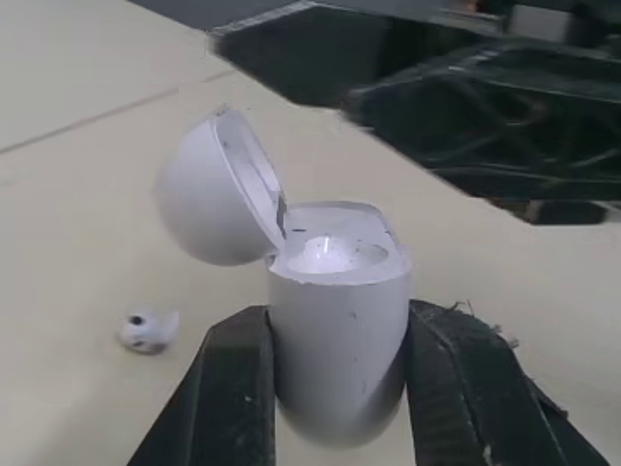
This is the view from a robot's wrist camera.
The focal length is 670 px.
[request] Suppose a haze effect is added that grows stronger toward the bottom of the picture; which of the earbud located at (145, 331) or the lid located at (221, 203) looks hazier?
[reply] the earbud
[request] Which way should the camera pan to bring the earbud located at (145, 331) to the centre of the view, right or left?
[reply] left
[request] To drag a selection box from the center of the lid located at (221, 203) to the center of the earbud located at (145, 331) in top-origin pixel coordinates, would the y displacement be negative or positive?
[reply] positive
